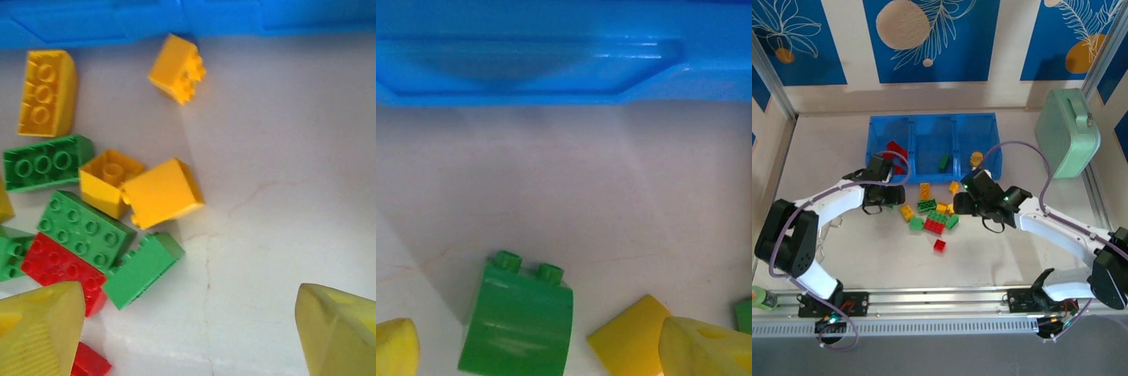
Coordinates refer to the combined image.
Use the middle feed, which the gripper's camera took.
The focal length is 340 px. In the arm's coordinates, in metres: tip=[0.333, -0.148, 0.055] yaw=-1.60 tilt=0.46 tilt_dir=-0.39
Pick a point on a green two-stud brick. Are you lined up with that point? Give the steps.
Green two-stud brick: at (516, 323)
Spot straight below the gripper: (531, 322)
Gap right in the picture ~ -0.005 m
Gap up in the picture ~ 0.000 m
Picture right, in the arm's axes = (cos(yaw), sin(yaw)) = (cos(-1.60), sin(-1.60)) = (-0.029, -1.000)
Picture up, in the arm's axes = (-sin(yaw), cos(yaw)) = (1.000, -0.029)
Move = gap right * picture right + gap up * picture up = -0.005 * (-0.029, -1.000) + 0.000 * (1.000, -0.029) = (0.000, 0.005) m
Goal = tip + move = (0.333, -0.148) + (0.000, 0.005) = (0.333, -0.143) m
Distance to move = sqrt(0.000**2 + 0.005**2) = 0.005 m
Lined up (within 0.02 m)? 0.005 < 0.02, so yes
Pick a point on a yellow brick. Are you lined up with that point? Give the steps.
Yellow brick: at (633, 334)
Spot straight below the gripper: (531, 322)
Gap right in the picture ~ 0.041 m
Gap up in the picture ~ -0.014 m
Picture right, in the arm's axes = (cos(yaw), sin(yaw)) = (cos(-1.60), sin(-1.60)) = (-0.029, -1.000)
Picture up, in the arm's axes = (-sin(yaw), cos(yaw)) = (1.000, -0.029)
Move = gap right * picture right + gap up * picture up = 0.041 * (-0.029, -1.000) + (-0.014) * (1.000, -0.029) = (-0.015, -0.041) m
Goal = tip + move = (0.333, -0.148) + (-0.015, -0.041) = (0.318, -0.189) m
Distance to move = sqrt((-0.015)**2 + (-0.041)**2) = 0.044 m
Lined up (within 0.02 m)? 0.044 >= 0.02, so no
